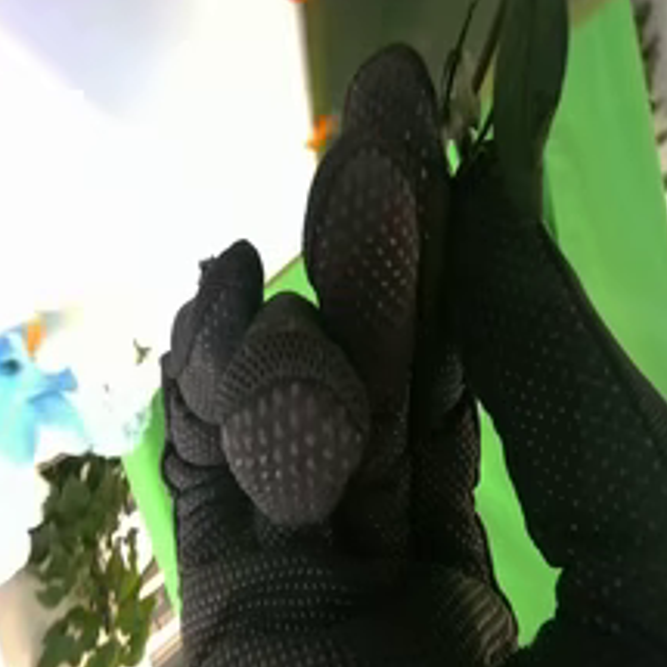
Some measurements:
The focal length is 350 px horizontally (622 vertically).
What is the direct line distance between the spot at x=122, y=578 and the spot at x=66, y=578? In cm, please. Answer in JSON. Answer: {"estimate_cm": 33}
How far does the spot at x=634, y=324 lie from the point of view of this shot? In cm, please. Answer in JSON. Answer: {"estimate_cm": 117}
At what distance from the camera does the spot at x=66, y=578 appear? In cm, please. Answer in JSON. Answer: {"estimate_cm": 232}
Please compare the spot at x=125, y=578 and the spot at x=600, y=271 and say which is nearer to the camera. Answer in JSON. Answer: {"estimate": "spot at x=600, y=271"}
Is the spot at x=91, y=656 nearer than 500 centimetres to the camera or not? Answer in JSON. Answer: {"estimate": true}
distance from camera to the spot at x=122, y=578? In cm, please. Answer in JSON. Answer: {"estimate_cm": 246}
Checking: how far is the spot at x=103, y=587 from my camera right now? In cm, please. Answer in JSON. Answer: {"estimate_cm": 243}
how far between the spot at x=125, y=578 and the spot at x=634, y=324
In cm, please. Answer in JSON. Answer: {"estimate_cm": 297}
